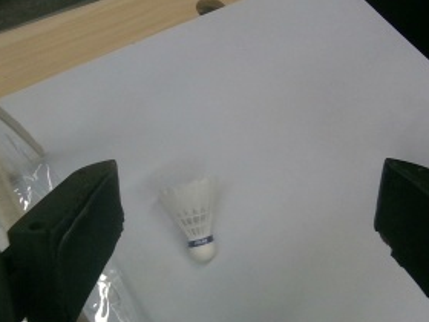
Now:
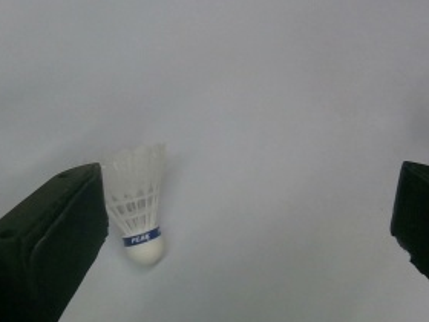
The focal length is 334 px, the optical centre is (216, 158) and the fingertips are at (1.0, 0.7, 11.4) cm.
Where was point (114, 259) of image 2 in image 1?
[179, 257]
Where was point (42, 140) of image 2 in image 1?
[129, 171]
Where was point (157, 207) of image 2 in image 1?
[212, 220]
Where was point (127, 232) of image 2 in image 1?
[192, 237]
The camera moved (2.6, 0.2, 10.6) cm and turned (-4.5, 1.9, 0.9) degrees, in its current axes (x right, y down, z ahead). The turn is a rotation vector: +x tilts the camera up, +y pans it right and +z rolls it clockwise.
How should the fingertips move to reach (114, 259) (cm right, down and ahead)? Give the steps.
In image 1: (179, 257)
Lens distortion: small
With the camera's turn undone = (179, 257) rotated by (4.5, -1.9, -0.9) degrees = (170, 230)
Shift in x = 170 - 114 = 56 px
Pixels from centre = 170 - 216 = -46 px
Depth = (focal length * move right - pixels from centre * move ahead) / shift = (334 * 2.6 - (-46) * 10.6) / 56 = (868.4 - (-487.6)) / 56 = 1356 / 56 = 24.2 cm
Right of the camera = (x - centre x) * depth / focal length = (114 - 216) * 24.2 / 334 = -7.4 cm
Down from the camera = (y - centre y) * depth / focal length = (259 - 158) * 24.2 / 334 = 7.3 cm
Offset = (right, down, depth) - fingertips = (-7.4, 7.3, 24.2) - (1.0, 0.7, 11.4) = (-8.4, 6.6, 12.8) cm
Between the fingers? no
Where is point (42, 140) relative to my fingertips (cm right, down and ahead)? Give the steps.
In image 1: (129, 171)
Lens distortion: small
With the camera's turn undone = (129, 171) rotated by (4.5, -1.9, -0.9) degrees = (117, 146)
Shift in x = 117 - 42 = 75 px
Pixels from centre = 117 - 216 = -99 px
Depth = (focal length * move right - pixels from centre * move ahead) / shift = (334 * 2.6 - (-99) * 10.6) / 75 = (868.4 - (-1049.4)) / 75 = 1917.8 / 75 = 25.6 cm
Right of the camera ~ -13.5 cm
Down from the camera ~ -1.4 cm
Offset = (right, down, depth) - fingertips = (-13.5, -1.4, 25.6) - (1.0, 0.7, 11.4) = (-14.5, -2.1, 14.2) cm
Between the fingers? no
